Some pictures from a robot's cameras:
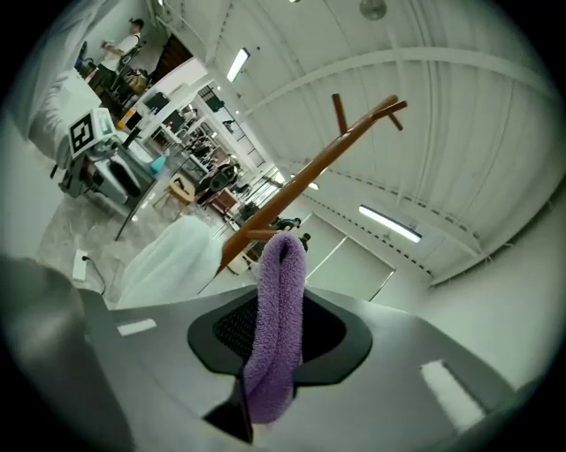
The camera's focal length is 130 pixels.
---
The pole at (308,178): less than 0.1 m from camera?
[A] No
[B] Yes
A
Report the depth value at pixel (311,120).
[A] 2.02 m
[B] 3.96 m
A
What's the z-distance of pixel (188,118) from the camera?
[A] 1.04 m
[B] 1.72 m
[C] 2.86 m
C
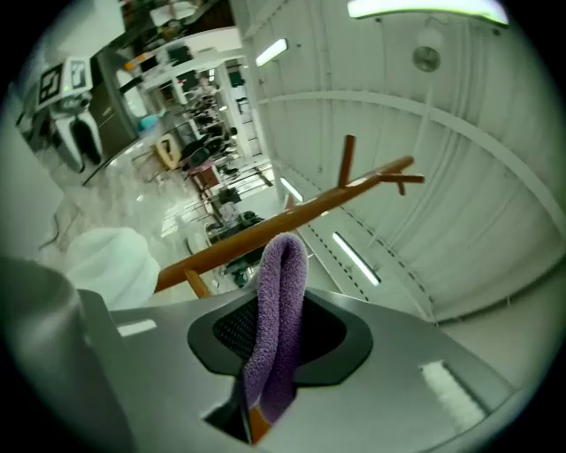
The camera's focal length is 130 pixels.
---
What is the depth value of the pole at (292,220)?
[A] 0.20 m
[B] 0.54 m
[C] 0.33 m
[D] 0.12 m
A
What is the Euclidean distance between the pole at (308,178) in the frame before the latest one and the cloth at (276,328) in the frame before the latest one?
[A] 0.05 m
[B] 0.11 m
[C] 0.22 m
C
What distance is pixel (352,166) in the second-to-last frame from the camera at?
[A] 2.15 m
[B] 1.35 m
A
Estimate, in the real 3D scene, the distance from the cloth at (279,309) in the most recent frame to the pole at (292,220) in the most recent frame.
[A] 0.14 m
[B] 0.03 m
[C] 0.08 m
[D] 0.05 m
A
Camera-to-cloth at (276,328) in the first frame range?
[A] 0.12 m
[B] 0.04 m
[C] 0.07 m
C
